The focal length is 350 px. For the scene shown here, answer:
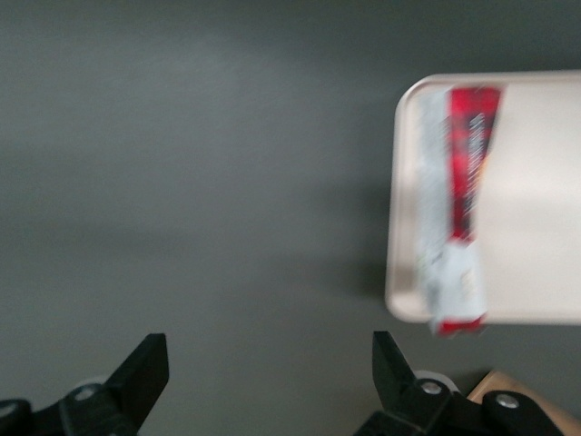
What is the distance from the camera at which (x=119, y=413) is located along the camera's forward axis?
0.290 ft

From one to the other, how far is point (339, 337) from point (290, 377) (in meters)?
0.09

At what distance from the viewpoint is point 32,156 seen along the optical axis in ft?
1.31

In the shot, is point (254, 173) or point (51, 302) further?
point (51, 302)

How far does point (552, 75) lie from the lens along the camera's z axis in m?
0.34

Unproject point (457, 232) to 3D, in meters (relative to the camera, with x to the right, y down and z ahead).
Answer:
(0.140, 0.008, 0.299)

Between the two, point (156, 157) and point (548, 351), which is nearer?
point (156, 157)

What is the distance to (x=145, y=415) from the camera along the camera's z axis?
12.8 cm

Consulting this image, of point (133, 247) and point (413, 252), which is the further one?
point (133, 247)

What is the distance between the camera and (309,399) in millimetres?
463

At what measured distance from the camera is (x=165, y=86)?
14.53 inches

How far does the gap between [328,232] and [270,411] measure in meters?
0.26

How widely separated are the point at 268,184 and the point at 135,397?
290 millimetres

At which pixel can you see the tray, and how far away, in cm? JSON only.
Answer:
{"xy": [536, 273], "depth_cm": 39.3}

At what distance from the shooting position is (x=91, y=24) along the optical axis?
1.175 ft

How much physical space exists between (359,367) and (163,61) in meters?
0.42

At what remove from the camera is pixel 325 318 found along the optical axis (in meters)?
0.43

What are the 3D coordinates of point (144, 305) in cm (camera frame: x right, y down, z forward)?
(-18.7, 10.4, 44.1)
